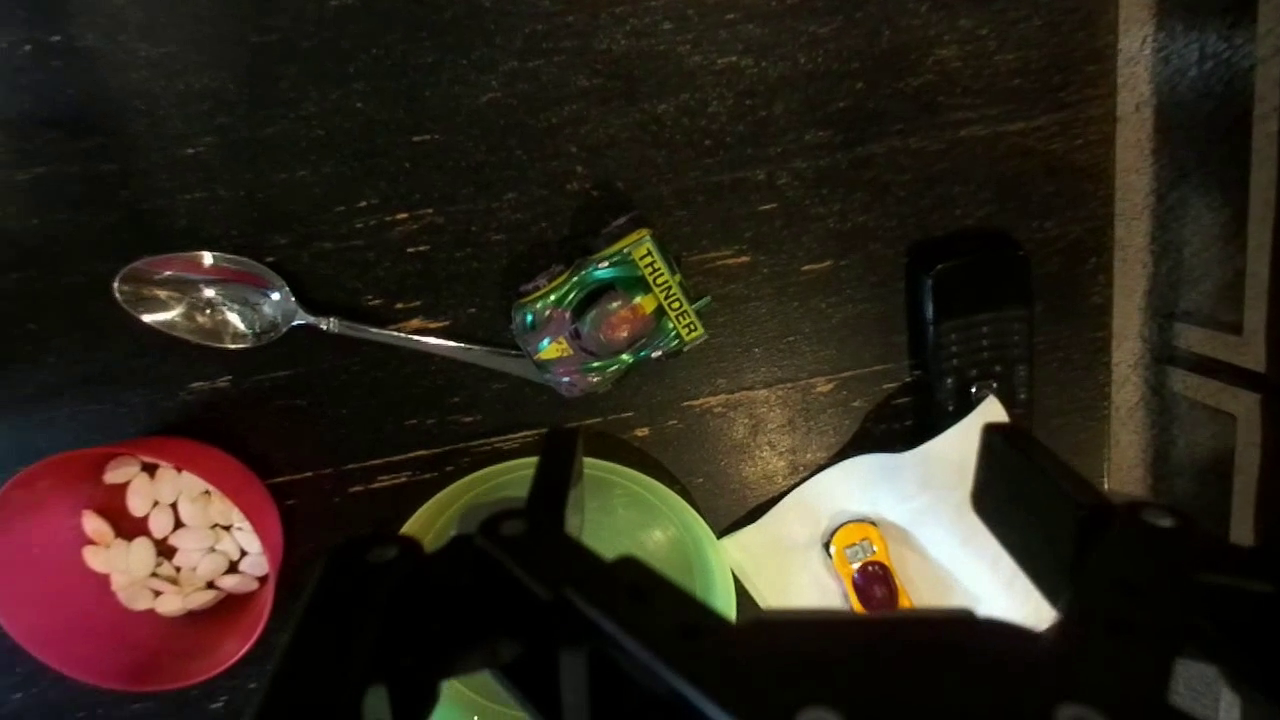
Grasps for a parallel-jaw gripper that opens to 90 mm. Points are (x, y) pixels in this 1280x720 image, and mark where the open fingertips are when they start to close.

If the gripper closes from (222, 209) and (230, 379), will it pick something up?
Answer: Yes

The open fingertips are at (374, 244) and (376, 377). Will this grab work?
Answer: No

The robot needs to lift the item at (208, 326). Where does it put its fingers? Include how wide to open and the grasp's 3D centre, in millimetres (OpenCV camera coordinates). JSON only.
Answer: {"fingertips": [[260, 230], [260, 366]], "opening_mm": 63, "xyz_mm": [-175, -29, 335]}

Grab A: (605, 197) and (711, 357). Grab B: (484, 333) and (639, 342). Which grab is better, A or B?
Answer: A

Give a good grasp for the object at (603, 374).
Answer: [[553, 239], [644, 379]]

